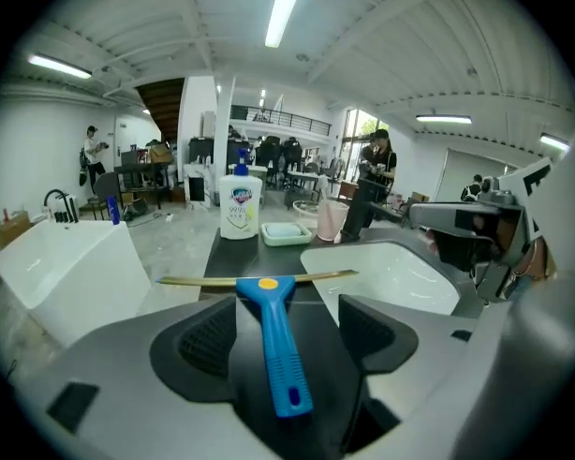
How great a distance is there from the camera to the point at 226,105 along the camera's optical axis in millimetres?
2078

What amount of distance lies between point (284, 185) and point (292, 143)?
3.623 ft

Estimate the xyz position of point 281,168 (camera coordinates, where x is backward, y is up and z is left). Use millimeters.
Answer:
(-3419, 1570, 156)

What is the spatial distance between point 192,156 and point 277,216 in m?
2.27

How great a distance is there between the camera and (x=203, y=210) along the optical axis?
8.171ft

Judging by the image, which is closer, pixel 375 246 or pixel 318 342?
pixel 318 342

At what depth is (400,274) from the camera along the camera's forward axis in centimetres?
30.8

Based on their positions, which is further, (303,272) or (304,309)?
(303,272)

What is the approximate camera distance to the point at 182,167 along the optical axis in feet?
8.46

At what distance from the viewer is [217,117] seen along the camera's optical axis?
2.14 metres

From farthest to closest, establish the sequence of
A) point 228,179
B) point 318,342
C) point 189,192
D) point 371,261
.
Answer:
point 189,192 → point 371,261 → point 228,179 → point 318,342

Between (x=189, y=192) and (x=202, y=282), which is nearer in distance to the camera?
(x=202, y=282)

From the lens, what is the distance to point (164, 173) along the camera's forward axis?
2.42 m

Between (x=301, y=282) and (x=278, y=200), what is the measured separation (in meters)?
3.53

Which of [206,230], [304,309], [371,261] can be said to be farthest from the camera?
[206,230]

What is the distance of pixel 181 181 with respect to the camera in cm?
271.0

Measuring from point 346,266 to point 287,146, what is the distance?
3.39 metres

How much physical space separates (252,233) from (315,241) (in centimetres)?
17.1

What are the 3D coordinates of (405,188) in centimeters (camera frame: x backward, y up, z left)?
(-411.4, 147.3, -421.4)

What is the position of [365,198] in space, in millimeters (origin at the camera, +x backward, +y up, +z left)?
(-379, 93, -229)

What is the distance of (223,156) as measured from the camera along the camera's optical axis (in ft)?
8.31

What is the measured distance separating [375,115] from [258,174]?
3613mm

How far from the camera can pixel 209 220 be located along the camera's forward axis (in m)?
2.18
